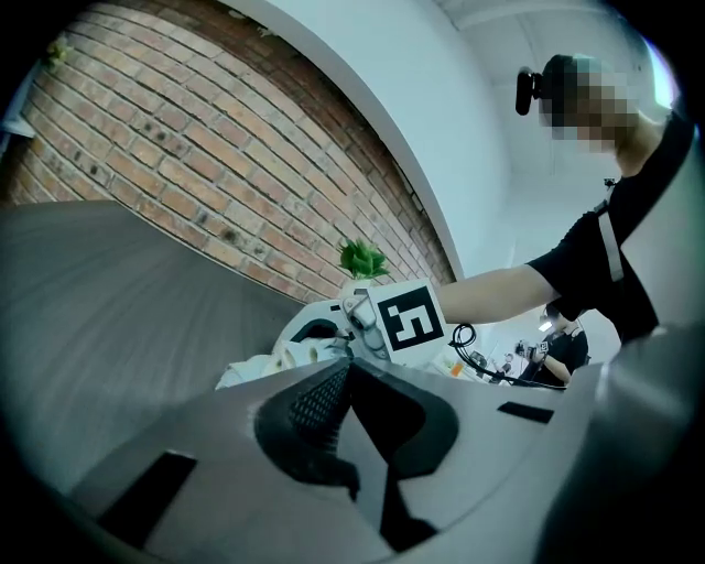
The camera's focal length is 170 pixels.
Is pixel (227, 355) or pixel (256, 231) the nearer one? pixel (227, 355)
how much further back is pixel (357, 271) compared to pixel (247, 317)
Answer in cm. 13.3
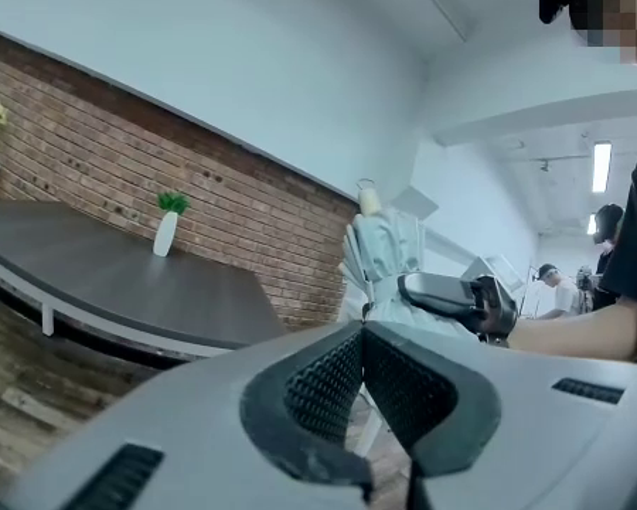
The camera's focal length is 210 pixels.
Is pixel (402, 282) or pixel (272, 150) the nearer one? pixel (402, 282)
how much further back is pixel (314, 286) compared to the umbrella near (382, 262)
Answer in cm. 133.5
